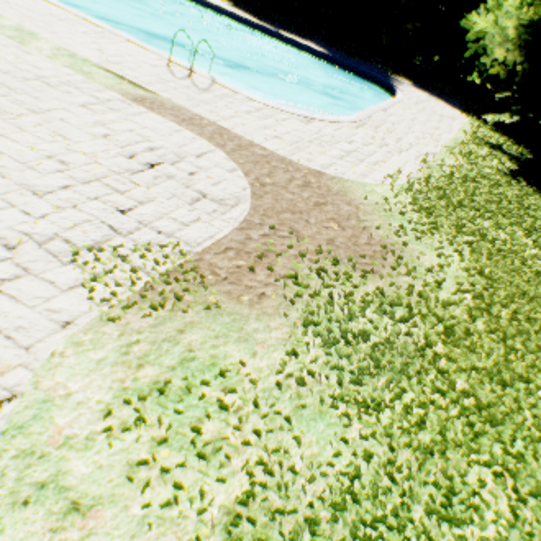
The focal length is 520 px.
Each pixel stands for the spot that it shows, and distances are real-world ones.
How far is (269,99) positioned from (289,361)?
17.3 m

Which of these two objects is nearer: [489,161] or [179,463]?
[179,463]

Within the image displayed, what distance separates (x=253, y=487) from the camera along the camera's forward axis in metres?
4.57

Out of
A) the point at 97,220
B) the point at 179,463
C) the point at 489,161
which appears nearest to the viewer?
the point at 179,463

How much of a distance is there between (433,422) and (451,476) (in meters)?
0.68

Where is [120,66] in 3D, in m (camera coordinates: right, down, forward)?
(-3.42, -4.80, 12.18)

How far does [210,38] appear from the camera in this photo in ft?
78.1

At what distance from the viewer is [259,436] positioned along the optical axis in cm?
499

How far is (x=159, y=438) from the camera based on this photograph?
474cm

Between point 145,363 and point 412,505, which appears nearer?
point 412,505

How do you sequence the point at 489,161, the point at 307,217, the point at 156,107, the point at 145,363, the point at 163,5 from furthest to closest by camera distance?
the point at 163,5 > the point at 489,161 > the point at 156,107 > the point at 307,217 > the point at 145,363

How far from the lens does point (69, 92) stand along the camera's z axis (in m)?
10.1

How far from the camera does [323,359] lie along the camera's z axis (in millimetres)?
6057

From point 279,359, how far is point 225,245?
7.03 ft

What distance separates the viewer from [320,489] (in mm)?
4735

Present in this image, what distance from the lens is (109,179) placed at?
793 cm

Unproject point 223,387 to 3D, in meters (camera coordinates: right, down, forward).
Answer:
(-0.42, 1.11, 5.35)

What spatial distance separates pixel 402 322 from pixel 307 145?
5.87m

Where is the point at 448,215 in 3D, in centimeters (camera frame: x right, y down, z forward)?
(368, -116, 1037)

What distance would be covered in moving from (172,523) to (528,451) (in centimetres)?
382

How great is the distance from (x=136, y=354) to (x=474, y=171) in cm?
1160

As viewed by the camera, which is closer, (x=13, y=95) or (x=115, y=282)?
(x=115, y=282)

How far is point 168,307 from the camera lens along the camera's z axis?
6062 millimetres
